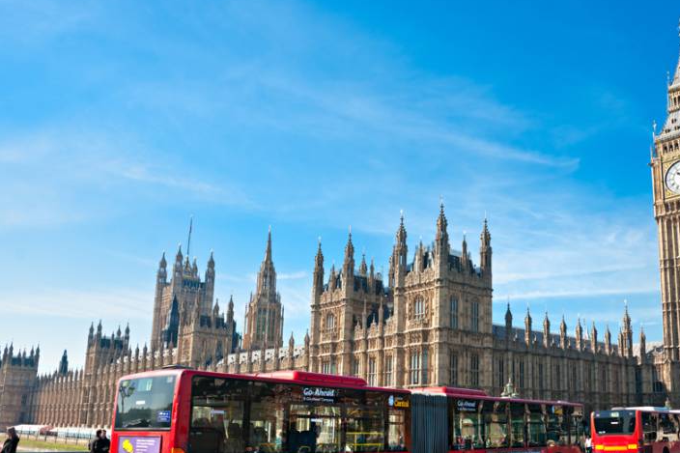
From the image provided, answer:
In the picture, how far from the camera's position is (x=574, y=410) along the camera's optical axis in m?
28.6

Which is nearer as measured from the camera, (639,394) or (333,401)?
(333,401)

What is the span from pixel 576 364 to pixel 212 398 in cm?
6010

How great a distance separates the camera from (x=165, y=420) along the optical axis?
15604 mm

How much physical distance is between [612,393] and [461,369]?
27.9m

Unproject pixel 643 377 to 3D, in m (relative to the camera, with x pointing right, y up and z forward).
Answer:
(34.96, -17.40, 76.67)

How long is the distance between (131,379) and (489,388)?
42482mm

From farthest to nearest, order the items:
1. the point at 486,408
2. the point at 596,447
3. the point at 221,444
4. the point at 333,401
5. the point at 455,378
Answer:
1. the point at 455,378
2. the point at 596,447
3. the point at 486,408
4. the point at 333,401
5. the point at 221,444

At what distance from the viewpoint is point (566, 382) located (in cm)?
6609

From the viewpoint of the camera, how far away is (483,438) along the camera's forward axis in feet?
77.0

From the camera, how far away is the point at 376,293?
221ft

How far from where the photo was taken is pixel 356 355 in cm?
6250

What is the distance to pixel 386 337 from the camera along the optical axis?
5904 centimetres

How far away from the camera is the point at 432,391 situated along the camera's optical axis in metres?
23.7

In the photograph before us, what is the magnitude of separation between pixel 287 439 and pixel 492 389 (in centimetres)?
4091

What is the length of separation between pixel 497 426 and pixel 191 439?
41.7 feet

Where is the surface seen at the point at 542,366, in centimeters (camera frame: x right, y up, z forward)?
(1913, -1328, 6352)

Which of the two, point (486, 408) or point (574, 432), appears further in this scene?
point (574, 432)

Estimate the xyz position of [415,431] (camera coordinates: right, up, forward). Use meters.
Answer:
(2.37, -6.41, 21.20)

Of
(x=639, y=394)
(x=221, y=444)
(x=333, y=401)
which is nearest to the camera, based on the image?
(x=221, y=444)

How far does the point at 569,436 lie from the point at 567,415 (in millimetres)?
813

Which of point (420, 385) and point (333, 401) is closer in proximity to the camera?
point (333, 401)

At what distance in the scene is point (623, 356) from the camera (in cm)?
7589
